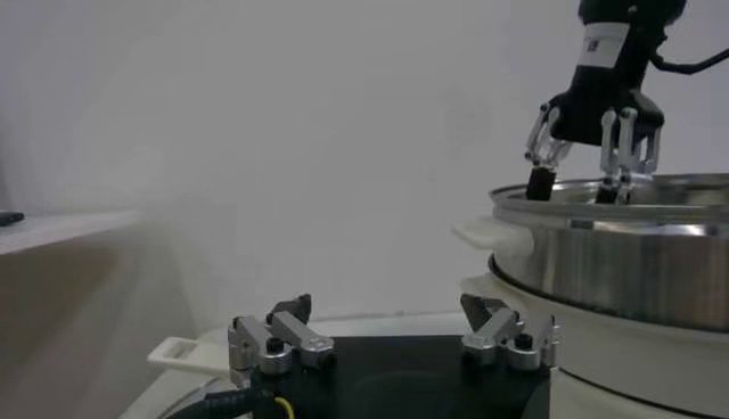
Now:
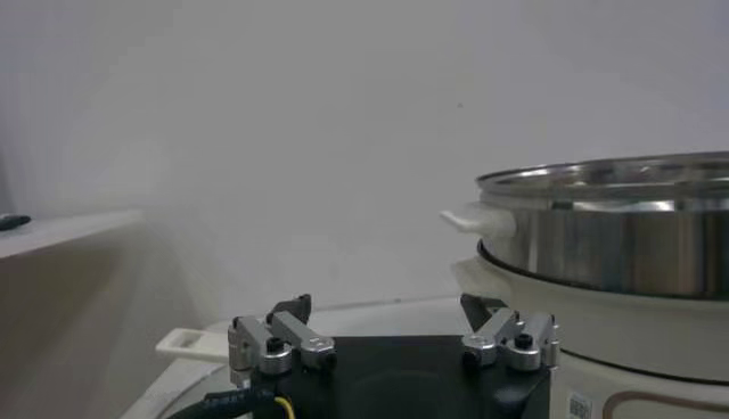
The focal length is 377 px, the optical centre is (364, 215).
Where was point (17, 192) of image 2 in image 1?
[16, 188]
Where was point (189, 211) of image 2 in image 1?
[190, 213]
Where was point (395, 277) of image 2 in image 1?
[398, 288]
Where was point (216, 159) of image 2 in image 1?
[220, 162]
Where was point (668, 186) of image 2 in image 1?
[699, 209]
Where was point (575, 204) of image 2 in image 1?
[596, 223]
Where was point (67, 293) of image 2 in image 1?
[62, 292]
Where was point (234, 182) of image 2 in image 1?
[236, 186]
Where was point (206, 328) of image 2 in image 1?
[201, 336]
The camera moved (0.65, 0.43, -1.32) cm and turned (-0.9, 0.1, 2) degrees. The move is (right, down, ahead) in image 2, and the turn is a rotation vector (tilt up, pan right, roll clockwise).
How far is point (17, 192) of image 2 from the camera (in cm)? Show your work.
Match in image 1: (16, 188)
Lens distortion: small
Without the rotation = (16, 188) rotated by (0.9, -0.1, -2) degrees = (14, 194)
Shift in x = 14 − 17 = -3 px, too small to triangulate
Depth by eye ≈ 63.2 cm
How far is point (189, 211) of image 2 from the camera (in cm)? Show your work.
Match in image 1: (190, 213)
Lens distortion: small
Without the rotation = (190, 213) rotated by (0.9, -0.1, -2) degrees = (189, 213)
Shift in y = 213 − 211 = 2 px, too small to triangulate
Depth by eye ≈ 64.2 cm
